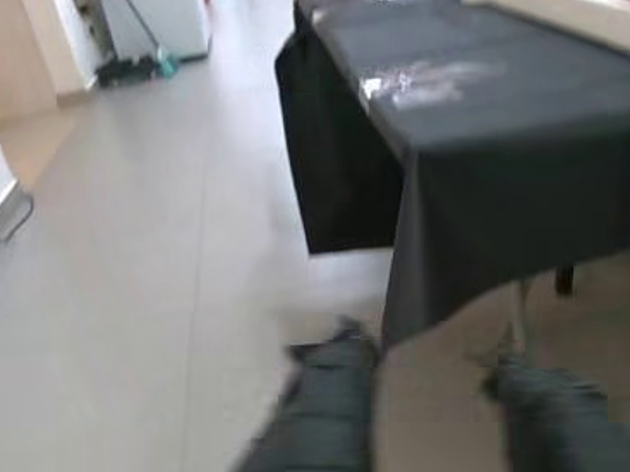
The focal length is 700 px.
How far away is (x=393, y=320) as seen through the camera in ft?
1.56

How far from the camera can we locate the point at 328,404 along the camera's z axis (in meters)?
0.08

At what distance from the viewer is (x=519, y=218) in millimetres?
490

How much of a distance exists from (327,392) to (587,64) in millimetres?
594

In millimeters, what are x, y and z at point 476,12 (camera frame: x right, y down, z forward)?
(201, -275, 875)

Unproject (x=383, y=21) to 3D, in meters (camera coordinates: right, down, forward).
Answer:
(0.088, -0.266, 0.896)

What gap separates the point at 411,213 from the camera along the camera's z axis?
1.563ft

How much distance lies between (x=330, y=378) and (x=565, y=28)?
0.73 metres

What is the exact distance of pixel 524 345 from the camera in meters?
0.96

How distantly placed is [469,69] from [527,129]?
0.18 meters

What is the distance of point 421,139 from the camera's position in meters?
0.49

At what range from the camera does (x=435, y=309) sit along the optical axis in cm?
47.6

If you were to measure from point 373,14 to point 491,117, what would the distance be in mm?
486

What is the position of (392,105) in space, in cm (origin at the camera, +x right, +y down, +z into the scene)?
(6.4, -10.6, 58.1)

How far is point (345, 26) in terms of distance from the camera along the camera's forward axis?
0.91 meters

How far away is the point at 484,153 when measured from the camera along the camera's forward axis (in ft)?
1.56
